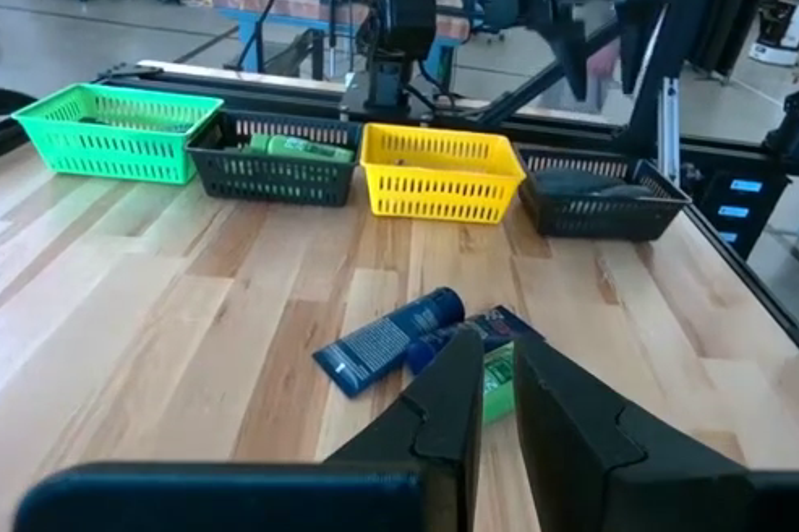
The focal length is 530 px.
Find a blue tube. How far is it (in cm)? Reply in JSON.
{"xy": [365, 356], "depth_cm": 33.7}
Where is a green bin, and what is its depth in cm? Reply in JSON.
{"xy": [127, 145], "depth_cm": 47.7}
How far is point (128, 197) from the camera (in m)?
0.481
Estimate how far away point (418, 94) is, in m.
0.729
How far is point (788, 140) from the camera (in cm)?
76.5
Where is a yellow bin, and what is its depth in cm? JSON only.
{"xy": [443, 174], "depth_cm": 48.1}
